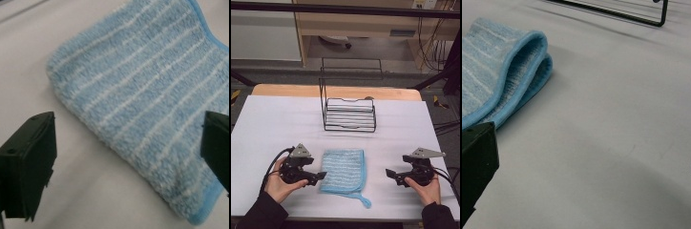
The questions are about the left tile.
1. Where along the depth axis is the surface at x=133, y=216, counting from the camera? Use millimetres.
139 millimetres.
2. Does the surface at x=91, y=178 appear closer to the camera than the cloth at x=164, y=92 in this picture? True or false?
True.
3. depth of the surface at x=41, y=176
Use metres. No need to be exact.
0.08 metres.
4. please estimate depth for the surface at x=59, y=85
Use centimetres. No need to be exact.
16 centimetres.
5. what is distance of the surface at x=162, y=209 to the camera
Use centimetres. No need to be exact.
14 centimetres.
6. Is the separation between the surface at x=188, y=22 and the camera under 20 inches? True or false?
True.
